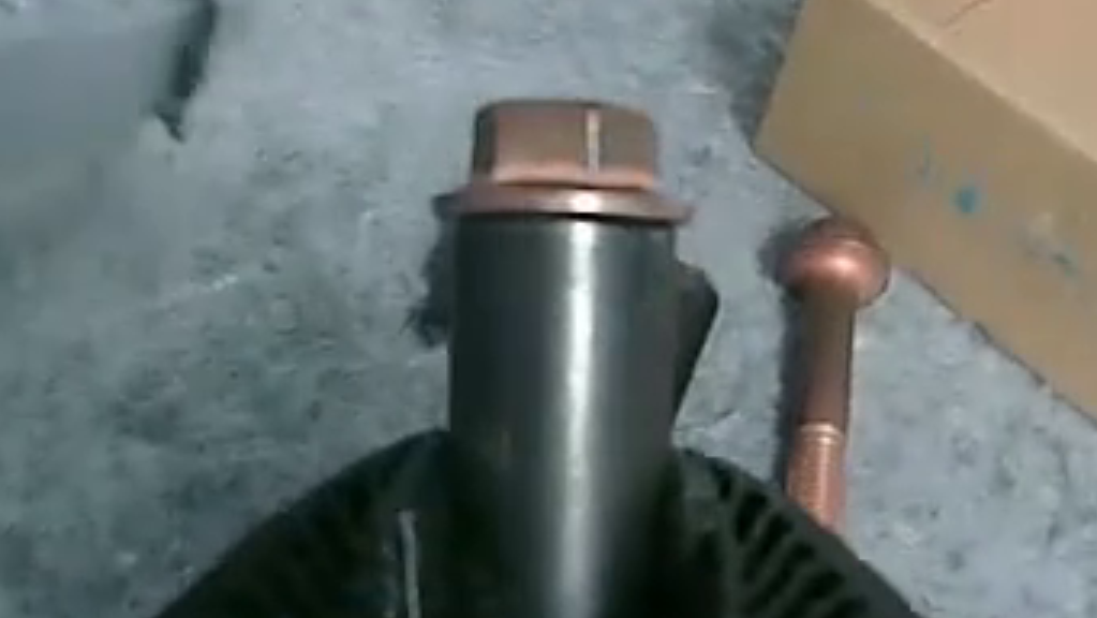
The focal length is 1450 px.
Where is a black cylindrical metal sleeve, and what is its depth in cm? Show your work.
Location: (561, 297)
Opposite edges: (451, 449), (670, 449)
Apparent size = 670 - 451 = 219 px
Physical size ≈ 1.8 cm
Depth = focal length · physical size / apparent size = 1450 · 1.8 / 219 = 11.9 cm
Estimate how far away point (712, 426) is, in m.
0.257
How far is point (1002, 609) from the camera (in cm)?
24.2
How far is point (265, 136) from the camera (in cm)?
28.5
